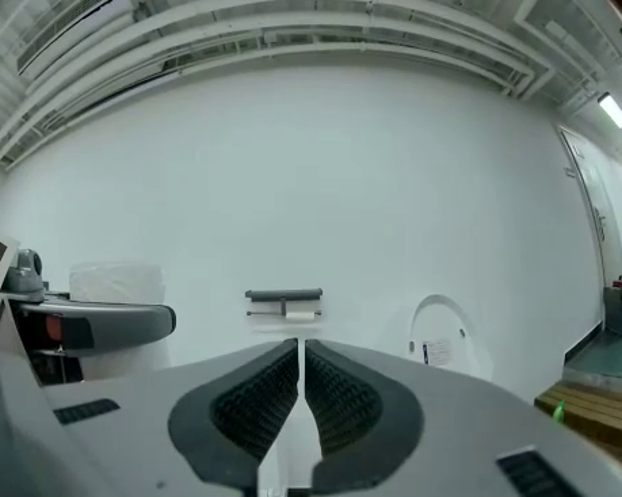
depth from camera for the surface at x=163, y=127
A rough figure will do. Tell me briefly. Along the camera's viewing axis, the surface at x=163, y=127 is 38 inches out.
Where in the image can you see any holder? x=285, y=299
